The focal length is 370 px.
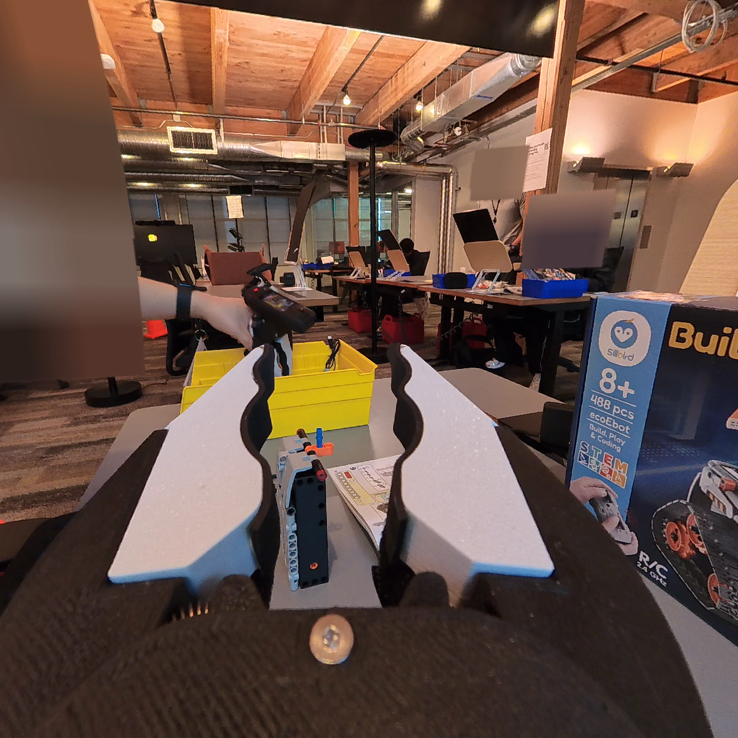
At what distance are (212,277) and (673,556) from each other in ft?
9.454

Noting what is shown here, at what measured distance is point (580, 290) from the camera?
7.603 ft

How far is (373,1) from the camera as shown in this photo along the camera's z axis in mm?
2465

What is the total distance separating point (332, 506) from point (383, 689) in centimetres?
38.3

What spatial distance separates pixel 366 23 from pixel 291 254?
1.635m

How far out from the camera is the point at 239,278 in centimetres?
275.6

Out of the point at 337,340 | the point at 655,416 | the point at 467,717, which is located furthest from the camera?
the point at 337,340

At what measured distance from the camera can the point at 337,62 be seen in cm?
430.7

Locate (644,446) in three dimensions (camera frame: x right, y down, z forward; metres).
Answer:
(0.215, 0.062, 0.317)

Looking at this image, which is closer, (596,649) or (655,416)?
(596,649)

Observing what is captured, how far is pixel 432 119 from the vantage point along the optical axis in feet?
16.916

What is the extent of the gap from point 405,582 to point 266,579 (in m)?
0.115

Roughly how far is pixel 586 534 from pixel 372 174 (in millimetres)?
3428

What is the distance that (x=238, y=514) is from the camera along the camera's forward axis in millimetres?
69

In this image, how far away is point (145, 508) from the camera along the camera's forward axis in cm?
6.8

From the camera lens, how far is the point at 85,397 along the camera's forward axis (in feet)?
8.094

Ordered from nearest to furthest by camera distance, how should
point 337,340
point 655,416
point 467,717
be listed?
point 467,717 < point 655,416 < point 337,340

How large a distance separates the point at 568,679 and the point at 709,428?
0.303 metres

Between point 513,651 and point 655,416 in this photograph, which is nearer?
point 513,651

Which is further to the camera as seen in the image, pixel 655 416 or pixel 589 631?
pixel 655 416

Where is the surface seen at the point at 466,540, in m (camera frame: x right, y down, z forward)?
(0.017, 0.031, 0.068)

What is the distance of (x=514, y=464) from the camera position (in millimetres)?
85

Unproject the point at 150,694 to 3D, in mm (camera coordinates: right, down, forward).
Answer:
(-27, 39, 42)
